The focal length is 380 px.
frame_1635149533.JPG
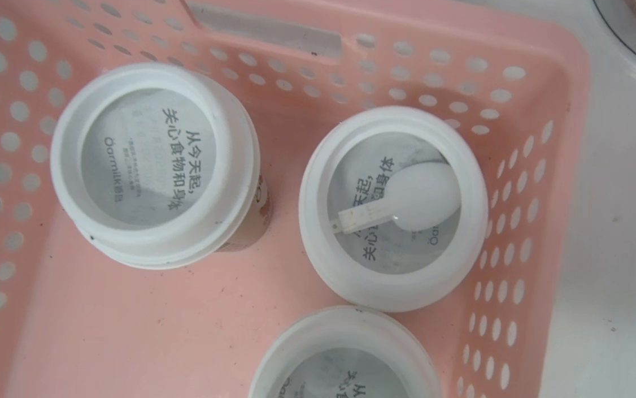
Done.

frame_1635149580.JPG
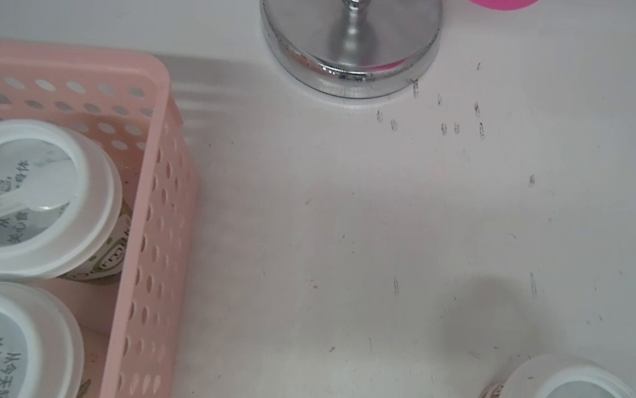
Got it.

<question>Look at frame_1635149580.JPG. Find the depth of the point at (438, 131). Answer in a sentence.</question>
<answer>It's about 30.2 cm away.</answer>
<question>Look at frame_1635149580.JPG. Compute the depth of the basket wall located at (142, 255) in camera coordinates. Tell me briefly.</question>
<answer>Somewhere near 16.9 cm.</answer>
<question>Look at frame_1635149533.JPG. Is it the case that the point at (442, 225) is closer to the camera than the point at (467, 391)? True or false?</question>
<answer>true</answer>
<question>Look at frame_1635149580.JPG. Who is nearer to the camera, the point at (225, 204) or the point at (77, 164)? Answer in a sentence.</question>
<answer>The point at (77, 164) sits closer.</answer>
